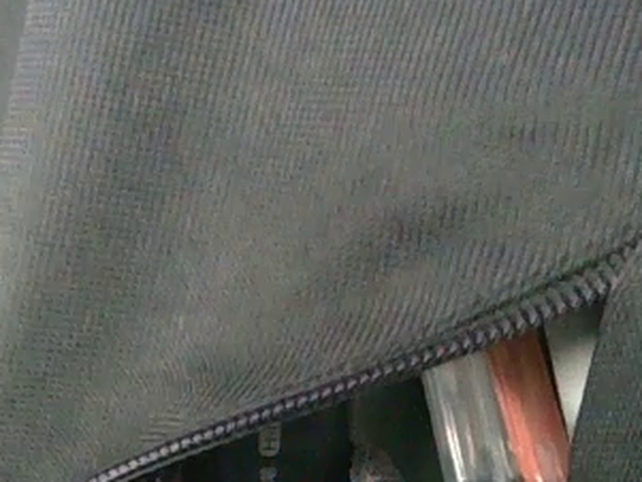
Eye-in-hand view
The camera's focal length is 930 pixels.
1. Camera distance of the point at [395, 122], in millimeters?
Approximately 115 millimeters.
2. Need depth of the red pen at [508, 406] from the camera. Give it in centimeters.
Approximately 12.8 centimeters.
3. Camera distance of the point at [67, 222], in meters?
Approximately 0.127 meters.
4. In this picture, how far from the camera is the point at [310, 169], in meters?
Approximately 0.119 meters.
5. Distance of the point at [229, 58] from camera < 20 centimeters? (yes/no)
Yes.
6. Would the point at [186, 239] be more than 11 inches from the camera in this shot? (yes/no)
No.
